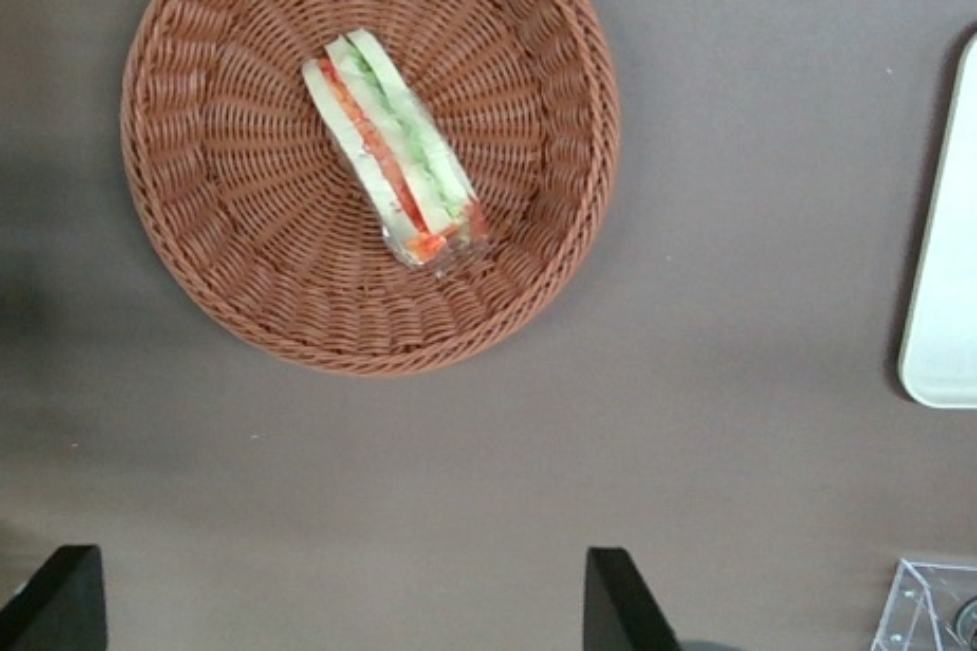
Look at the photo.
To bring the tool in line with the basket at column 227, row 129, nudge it left.
